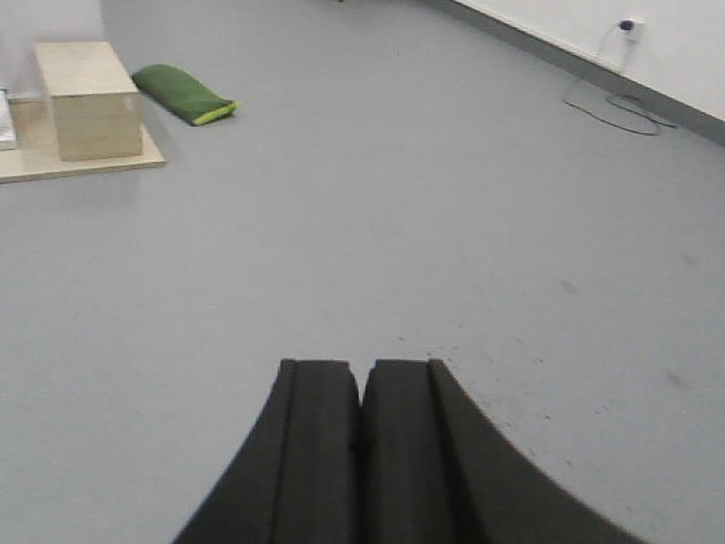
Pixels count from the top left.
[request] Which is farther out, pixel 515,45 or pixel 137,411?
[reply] pixel 515,45
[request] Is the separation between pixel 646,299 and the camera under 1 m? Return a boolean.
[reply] false
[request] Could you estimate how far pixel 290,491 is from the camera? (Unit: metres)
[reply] 0.11 m
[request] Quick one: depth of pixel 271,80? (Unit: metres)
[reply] 2.87 m
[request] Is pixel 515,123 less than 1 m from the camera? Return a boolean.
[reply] false
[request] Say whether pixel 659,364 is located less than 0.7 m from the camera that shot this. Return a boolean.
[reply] false
